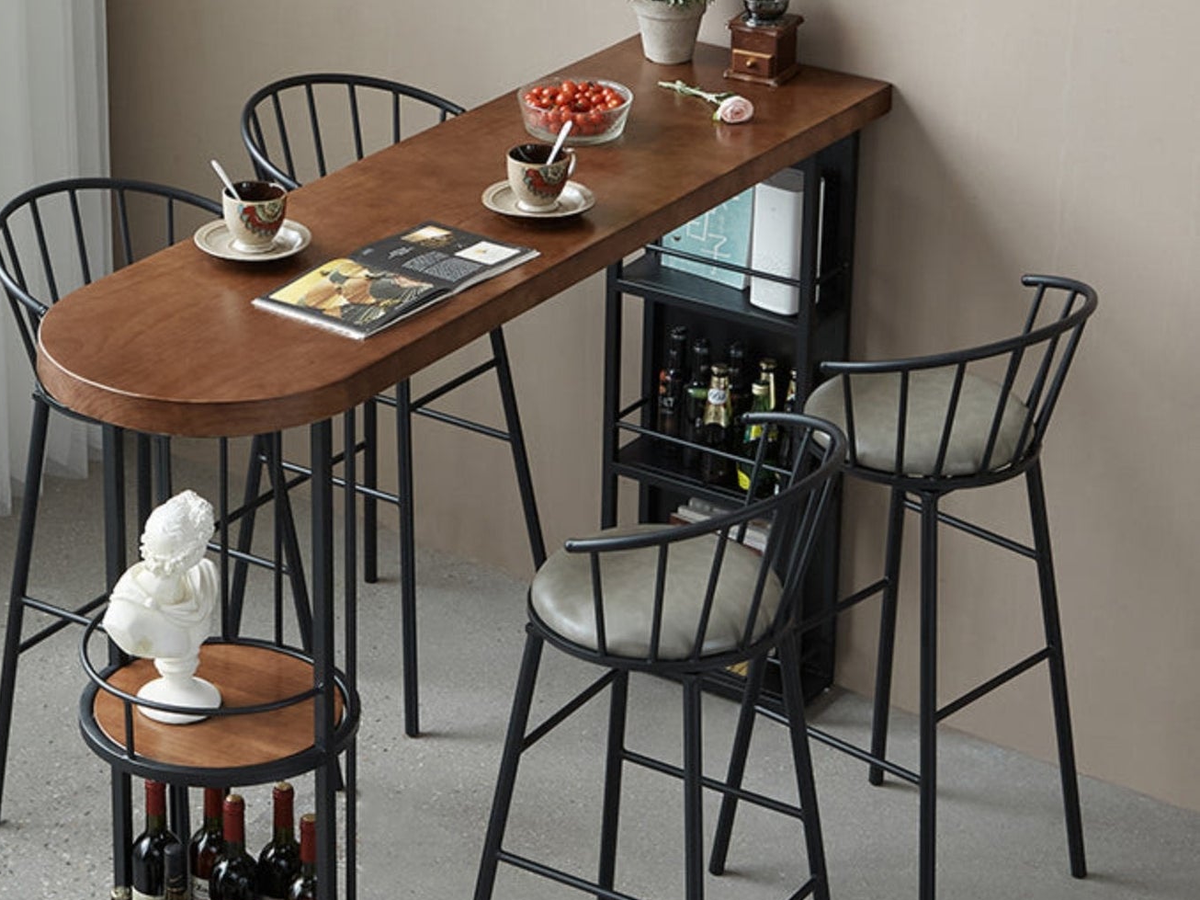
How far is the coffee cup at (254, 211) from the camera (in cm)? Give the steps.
Opposite edges: (254, 180), (254, 252)
True size ≈ 9.6 cm
Size in pixels = 252 - 180 = 72 px
Focal length ≈ 2340 px
Distance from the camera = focal length * true size / size in pixels = 2340 * 9.6 / 72 = 312.0 cm
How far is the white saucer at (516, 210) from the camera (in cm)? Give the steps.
Opposite edges: (481, 201), (595, 201)
True size ≈ 16.1 cm
Size in pixels = 595 - 481 = 114 px
Distance from the camera = focal length * true size / size in pixels = 2340 * 16.1 / 114 = 330.5 cm
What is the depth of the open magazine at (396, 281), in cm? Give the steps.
Opposite edges: (255, 304), (538, 254)
True size ≈ 37.4 cm
Size in pixels = sqrt((538 - 255)^2 + (304 - 254)^2) = 287 px
Distance from the camera = focal length * true size / size in pixels = 2340 * 37.4 / 287 = 304.9 cm
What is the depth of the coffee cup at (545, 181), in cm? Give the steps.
Opposite edges: (506, 166), (575, 166)
True size ≈ 9.6 cm
Size in pixels = 575 - 506 = 69 px
Distance from the camera = focal length * true size / size in pixels = 2340 * 9.6 / 69 = 325.6 cm
